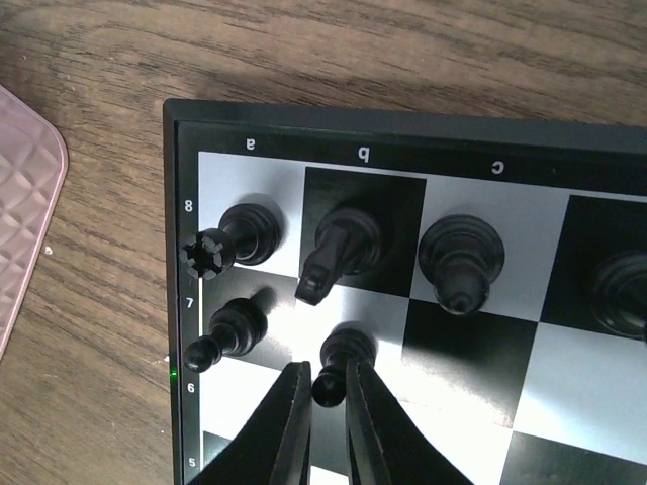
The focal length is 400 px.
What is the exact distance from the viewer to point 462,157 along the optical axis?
0.305ft

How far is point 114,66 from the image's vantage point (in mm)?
134

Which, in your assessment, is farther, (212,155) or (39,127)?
(39,127)

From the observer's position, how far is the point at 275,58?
0.386ft

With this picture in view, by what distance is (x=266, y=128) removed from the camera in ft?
0.347

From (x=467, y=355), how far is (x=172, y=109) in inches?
4.20

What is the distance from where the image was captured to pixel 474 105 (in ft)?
0.344

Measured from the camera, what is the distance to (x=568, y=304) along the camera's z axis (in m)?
0.093

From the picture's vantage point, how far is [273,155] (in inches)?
4.20

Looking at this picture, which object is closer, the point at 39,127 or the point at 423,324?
the point at 423,324

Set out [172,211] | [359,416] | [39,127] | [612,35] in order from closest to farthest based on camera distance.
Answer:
[359,416]
[612,35]
[172,211]
[39,127]

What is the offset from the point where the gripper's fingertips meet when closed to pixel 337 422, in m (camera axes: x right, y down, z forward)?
(0.003, 0.021, 0.025)

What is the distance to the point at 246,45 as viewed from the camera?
0.392 ft

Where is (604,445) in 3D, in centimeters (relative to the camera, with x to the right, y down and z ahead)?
(7.1, 5.1, 9.8)

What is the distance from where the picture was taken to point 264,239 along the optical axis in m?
0.107

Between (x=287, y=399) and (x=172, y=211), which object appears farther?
(x=172, y=211)

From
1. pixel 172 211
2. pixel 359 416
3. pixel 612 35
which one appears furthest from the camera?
pixel 172 211

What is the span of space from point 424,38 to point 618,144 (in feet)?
0.176

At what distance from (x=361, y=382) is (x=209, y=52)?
10.7cm

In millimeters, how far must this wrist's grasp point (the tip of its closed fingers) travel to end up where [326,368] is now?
4

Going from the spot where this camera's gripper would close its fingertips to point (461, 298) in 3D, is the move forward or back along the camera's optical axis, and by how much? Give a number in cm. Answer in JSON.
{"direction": "back", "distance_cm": 2.9}

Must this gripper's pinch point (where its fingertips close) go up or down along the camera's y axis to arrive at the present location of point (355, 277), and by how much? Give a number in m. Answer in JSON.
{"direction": "up", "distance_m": 0.025}

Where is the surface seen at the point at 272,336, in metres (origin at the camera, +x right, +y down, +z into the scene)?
(-0.015, 0.029, 0.120)

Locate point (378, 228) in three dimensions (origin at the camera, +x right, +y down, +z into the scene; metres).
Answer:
(0.014, -0.003, 0.099)

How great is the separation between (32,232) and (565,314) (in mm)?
184

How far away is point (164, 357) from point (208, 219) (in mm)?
73

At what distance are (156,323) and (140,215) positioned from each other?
0.141ft
